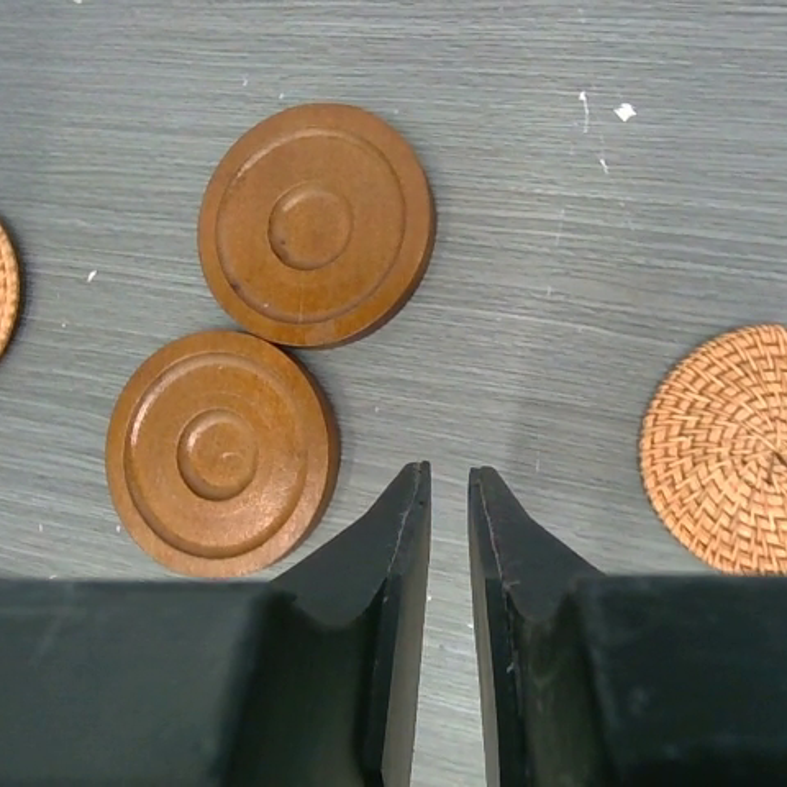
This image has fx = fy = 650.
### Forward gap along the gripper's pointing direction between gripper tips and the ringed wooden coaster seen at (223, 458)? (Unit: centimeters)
About 8.2 centimeters

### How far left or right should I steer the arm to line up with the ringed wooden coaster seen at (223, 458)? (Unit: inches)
Left 4.0 inches

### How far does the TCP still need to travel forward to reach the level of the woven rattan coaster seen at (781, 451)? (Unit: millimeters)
About 58 millimeters

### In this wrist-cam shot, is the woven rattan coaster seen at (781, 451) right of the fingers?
Yes

